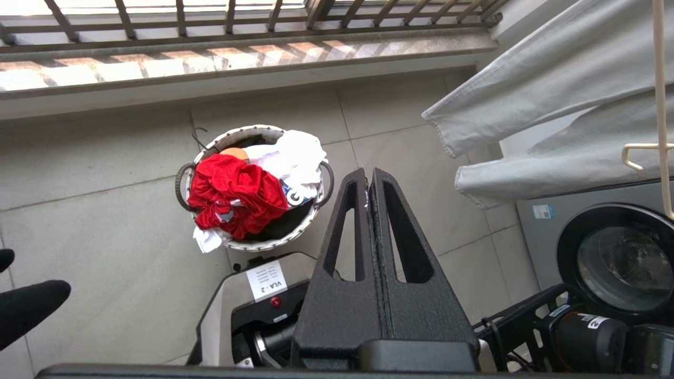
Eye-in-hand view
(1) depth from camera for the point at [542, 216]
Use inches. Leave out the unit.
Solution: 64.7
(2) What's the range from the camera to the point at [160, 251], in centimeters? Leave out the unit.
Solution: 120.4
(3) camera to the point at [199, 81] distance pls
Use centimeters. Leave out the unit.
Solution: 109.9
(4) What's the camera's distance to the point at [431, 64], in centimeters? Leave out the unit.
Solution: 158.3
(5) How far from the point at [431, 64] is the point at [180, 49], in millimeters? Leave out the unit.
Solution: 1084
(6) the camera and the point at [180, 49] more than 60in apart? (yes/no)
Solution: no
